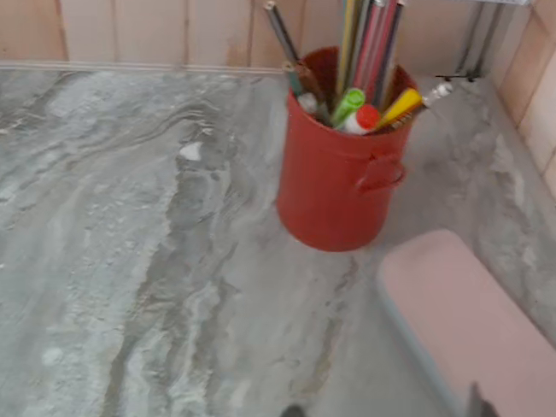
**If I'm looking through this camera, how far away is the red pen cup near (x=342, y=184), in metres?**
I'd say 0.398 m.

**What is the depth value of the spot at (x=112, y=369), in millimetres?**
The camera is 391 mm from the spot at (x=112, y=369).

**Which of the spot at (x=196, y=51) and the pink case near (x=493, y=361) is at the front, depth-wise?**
The pink case near (x=493, y=361) is the nearer one.

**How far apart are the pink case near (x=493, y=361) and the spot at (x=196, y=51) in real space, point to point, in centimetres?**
About 42.8 cm.

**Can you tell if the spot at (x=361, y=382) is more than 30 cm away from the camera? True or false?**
True

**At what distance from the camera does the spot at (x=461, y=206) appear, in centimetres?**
The camera is 48.1 cm from the spot at (x=461, y=206).

